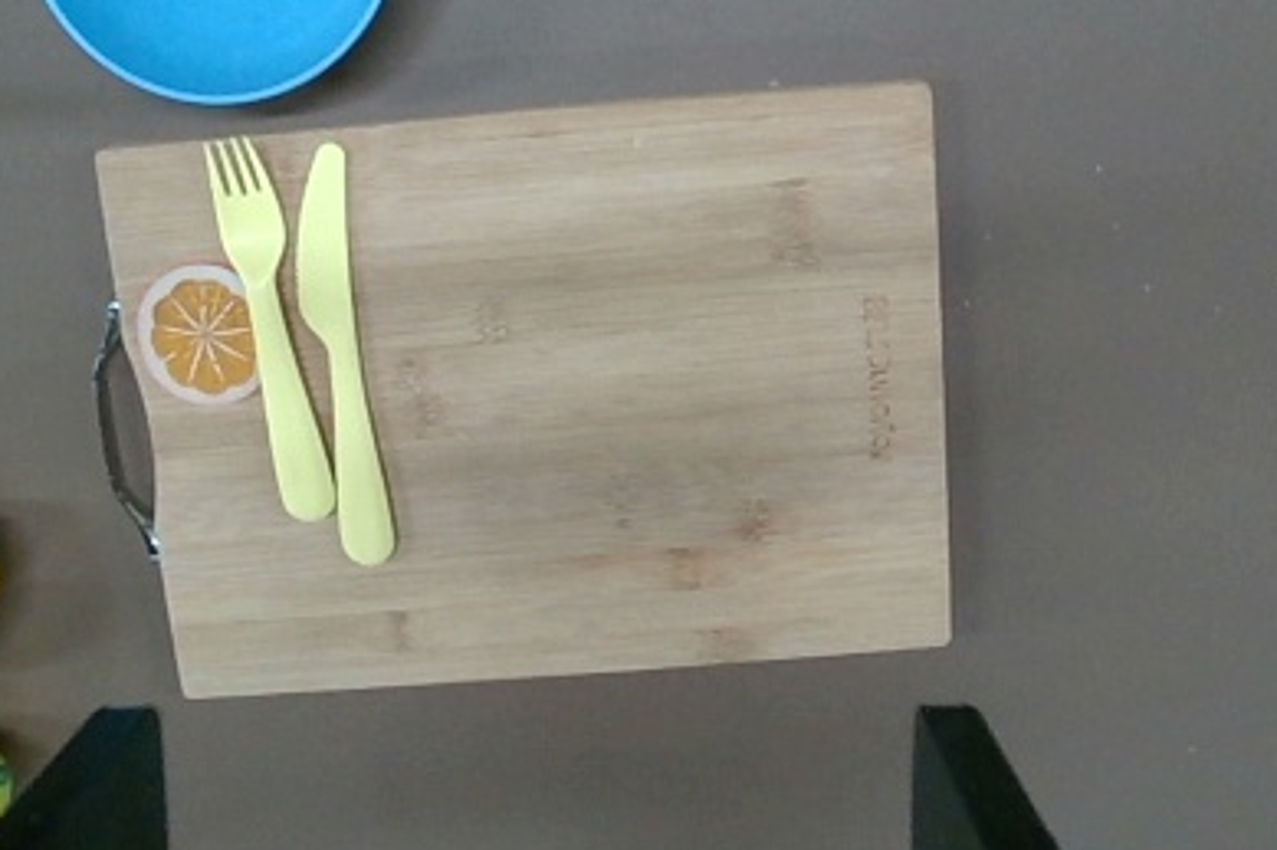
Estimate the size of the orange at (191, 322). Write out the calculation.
Actual size ≈ 5.6 cm
Edge pixels: (182, 266), (204, 402)
Apparent size = sqrt((204 - 182)^2 + (402 - 266)^2) = 138 px
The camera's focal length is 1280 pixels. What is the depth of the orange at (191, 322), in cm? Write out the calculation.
Depth = focal length * actual size / apparent size = 1280 * 5.6 / 138 = 51.9 cm
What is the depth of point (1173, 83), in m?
0.50
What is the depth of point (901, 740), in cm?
55.5
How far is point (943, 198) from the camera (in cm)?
51.3
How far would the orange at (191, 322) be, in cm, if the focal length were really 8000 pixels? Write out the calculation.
Depth = focal length * actual size / apparent size = 8000 * 5.6 / 138 = 324.6 cm
